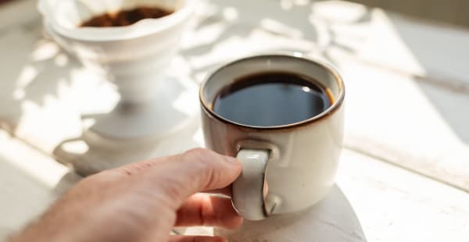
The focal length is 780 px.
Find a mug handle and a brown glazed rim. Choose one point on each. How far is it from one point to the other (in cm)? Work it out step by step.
Mug handle: at (251, 185), depth ~ 43.3 cm
Brown glazed rim: at (288, 126), depth ~ 43.8 cm
Difference in the image plane ~ 3.9 cm
Depth difference = 43.8 - 43.3 = 0.5 cm
Straight-line distance = sqrt(difference in the image plane**2 + depth difference**2) = sqrt(3.9**2 + 0.5**2) = 3.9 cm
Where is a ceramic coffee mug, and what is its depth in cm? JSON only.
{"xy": [278, 146], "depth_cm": 44.4}
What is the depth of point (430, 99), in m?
0.59
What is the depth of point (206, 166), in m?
0.43
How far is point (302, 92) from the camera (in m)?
0.51
